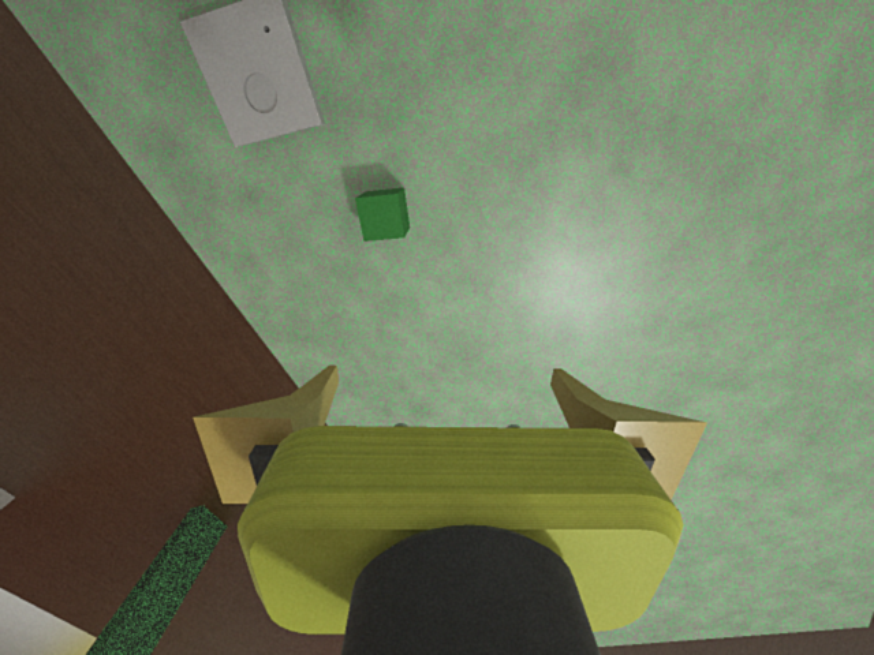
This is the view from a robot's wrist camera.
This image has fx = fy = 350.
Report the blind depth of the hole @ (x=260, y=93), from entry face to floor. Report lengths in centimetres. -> 0.5 centimetres
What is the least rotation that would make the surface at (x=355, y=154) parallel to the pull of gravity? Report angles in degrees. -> 90°
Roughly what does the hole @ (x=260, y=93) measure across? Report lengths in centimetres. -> 3.4 centimetres
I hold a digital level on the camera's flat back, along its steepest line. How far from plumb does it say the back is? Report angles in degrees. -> 60°
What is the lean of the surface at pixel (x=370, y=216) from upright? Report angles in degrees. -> 90°
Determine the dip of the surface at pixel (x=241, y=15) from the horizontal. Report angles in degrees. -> 0°
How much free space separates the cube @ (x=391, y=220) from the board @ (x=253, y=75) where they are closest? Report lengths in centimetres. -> 7.5 centimetres
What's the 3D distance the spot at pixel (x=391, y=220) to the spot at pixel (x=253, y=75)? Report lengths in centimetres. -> 19.1 centimetres
